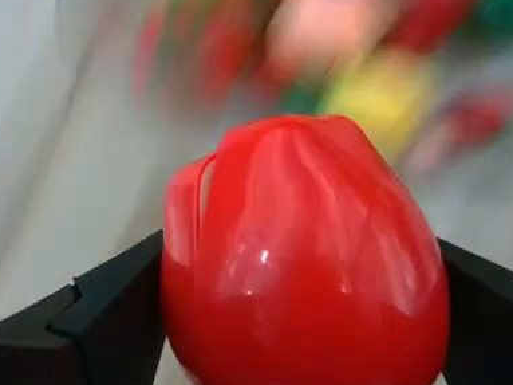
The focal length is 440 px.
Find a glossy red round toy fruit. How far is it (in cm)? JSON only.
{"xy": [306, 309], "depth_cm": 6.9}
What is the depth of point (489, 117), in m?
0.260
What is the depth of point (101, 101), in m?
0.225
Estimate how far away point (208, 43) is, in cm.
23.3
